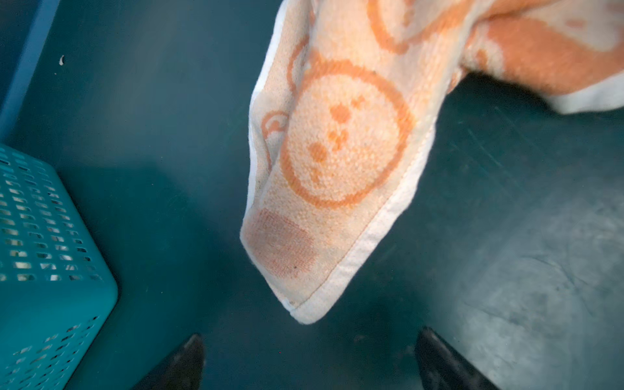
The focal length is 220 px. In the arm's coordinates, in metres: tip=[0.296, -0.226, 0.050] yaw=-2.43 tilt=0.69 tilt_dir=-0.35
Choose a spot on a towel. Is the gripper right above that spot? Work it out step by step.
Towel: pixel (362, 68)
Spot straight below the gripper: (319, 319)
Error right in the image ≈ 0.029 m
Error up in the image ≈ 0.094 m
Image right, in the arm's axes = (cos(yaw), sin(yaw)) = (cos(-2.43), sin(-2.43)) = (-0.757, -0.653)
Image up, in the arm's axes = (-sin(yaw), cos(yaw)) = (0.653, -0.757)
Move = error right × image right + error up × image up = 0.029 × (-0.757, -0.653) + 0.094 × (0.653, -0.757) = (0.039, -0.090) m
New position = tip + move = (0.296, -0.226) + (0.039, -0.090) = (0.335, -0.316) m
Distance to move = √(0.039² + (-0.090)²) = 0.098 m
Lined up (within 0.02 m)? 0.098 ≥ 0.02, so no
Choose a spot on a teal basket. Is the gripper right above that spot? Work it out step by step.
Teal basket: pixel (57, 282)
Spot straight below the gripper: (319, 319)
Error right in the image ≈ -0.189 m
Error up in the image ≈ 0.009 m
Image right, in the arm's axes = (cos(yaw), sin(yaw)) = (cos(-2.43), sin(-2.43)) = (-0.757, -0.653)
Image up, in the arm's axes = (-sin(yaw), cos(yaw)) = (0.653, -0.757)
Move = error right × image right + error up × image up = -0.189 × (-0.757, -0.653) + 0.009 × (0.653, -0.757) = (0.149, 0.117) m
New position = tip + move = (0.296, -0.226) + (0.149, 0.117) = (0.445, -0.109) m
Distance to move = √(0.149² + 0.117²) = 0.189 m
Lined up (within 0.02 m)? 0.189 ≥ 0.02, so no
